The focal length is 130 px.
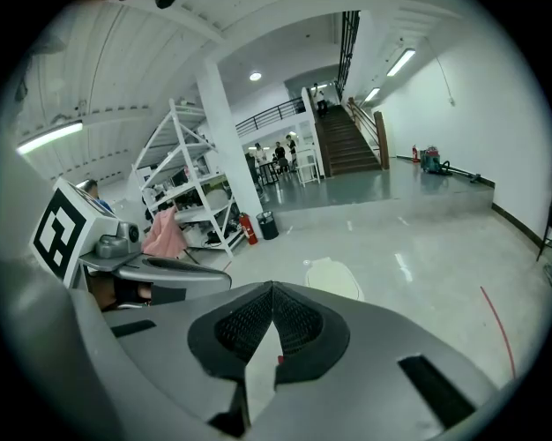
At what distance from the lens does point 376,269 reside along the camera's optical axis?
86.1 cm

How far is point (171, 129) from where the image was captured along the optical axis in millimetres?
1188

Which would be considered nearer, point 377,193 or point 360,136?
point 377,193

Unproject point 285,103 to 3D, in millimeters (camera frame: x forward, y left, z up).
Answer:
(5281, -470, 5749)

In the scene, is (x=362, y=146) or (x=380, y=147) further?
(x=362, y=146)

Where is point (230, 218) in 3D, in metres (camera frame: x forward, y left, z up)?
(1.929, 0.679, 0.032)

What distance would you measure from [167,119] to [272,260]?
74.84 inches

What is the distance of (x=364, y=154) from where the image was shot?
2804mm

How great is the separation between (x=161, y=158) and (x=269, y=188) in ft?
8.466

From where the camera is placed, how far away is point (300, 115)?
5.405 meters

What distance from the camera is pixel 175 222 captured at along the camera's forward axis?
1.458 metres

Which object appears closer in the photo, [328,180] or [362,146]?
[328,180]

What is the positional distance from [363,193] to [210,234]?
2.097 metres

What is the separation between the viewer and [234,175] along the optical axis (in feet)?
5.115

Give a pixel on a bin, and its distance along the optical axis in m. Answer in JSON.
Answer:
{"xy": [335, 280], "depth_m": 0.507}

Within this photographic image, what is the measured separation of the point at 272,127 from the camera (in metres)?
6.034

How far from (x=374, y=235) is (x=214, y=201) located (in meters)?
1.814

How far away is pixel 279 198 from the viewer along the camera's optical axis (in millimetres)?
2406
